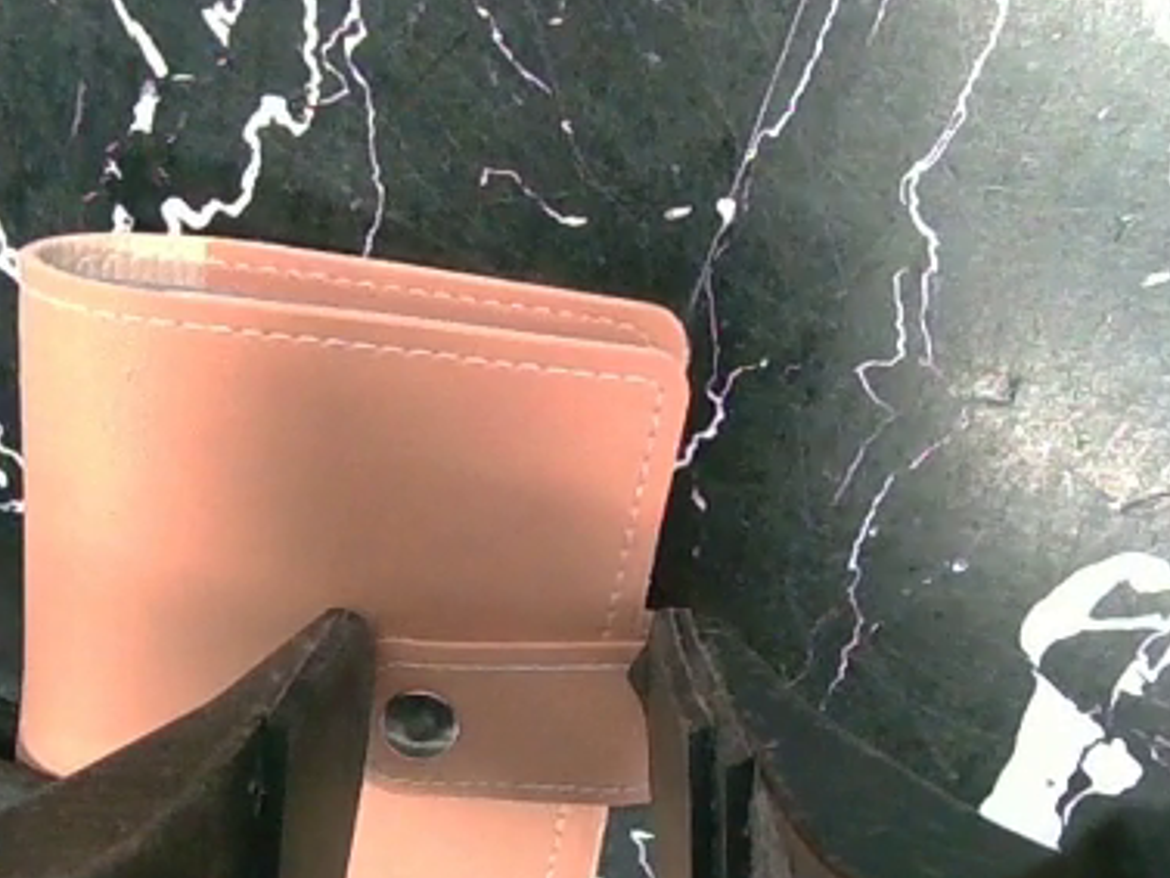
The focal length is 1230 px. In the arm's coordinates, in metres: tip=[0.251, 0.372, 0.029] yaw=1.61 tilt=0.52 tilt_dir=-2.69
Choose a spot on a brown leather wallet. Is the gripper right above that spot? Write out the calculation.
Brown leather wallet: pixel (274, 435)
Where the gripper would land: (510, 633)
Error right in the picture ≈ -0.025 m
Error up in the picture ≈ 0.026 m
Picture right, in the arm's axes = (cos(yaw), sin(yaw)) = (cos(1.61), sin(1.61)) = (-0.039, 0.999)
Picture up, in the arm's axes = (-sin(yaw), cos(yaw)) = (-0.999, -0.039)
Move = error right * picture right + error up * picture up = -0.025 * (-0.039, 0.999) + 0.026 * (-0.999, -0.039) = (-0.025, -0.026) m
Goal = tip + move = (0.251, 0.372) + (-0.025, -0.026) = (0.226, 0.346) m
Length of the move = sqrt((-0.025)^2 + (-0.026)^2) = 0.036 m
Lined up (within 0.02 m)? 0.036 >= 0.02, so no
